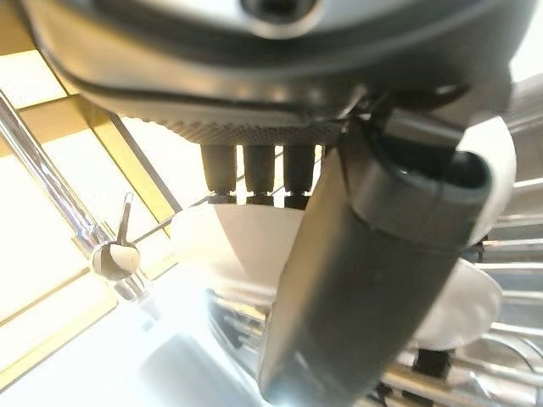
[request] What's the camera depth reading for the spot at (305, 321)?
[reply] 6.9 centimetres.
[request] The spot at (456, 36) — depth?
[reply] 3.9 centimetres.
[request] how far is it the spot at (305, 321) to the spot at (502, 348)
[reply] 16.9 centimetres.
